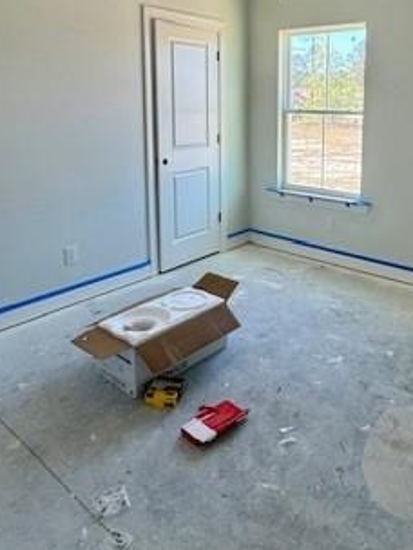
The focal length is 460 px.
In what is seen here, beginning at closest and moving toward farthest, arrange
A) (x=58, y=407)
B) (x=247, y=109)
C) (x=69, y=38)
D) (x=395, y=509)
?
(x=395, y=509), (x=58, y=407), (x=69, y=38), (x=247, y=109)

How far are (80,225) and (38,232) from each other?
0.28m

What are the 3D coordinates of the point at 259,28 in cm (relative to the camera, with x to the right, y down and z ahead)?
(47, -223, 375)

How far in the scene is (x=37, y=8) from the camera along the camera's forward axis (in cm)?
266

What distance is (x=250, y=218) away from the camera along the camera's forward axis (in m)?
4.53

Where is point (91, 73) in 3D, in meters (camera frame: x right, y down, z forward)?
(-0.77, -1.37, 3.02)

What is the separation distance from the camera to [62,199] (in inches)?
125

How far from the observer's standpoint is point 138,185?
3.55 meters

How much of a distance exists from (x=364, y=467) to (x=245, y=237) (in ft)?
9.38

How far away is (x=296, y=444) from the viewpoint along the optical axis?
2073mm

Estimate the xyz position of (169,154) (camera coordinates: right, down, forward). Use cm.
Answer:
(-28, -98, 361)

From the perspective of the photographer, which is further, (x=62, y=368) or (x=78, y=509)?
(x=62, y=368)

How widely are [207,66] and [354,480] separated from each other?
3.08 metres

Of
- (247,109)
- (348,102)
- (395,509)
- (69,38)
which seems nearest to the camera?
(395,509)

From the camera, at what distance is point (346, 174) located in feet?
12.0

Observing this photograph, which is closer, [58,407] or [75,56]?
[58,407]

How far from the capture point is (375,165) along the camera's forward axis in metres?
3.37

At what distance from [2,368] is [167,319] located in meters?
0.90

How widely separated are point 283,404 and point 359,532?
0.68 metres

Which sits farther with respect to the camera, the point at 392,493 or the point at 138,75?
the point at 138,75

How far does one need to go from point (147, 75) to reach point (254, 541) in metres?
2.86

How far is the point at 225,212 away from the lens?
4.25 meters

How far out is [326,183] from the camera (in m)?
3.83
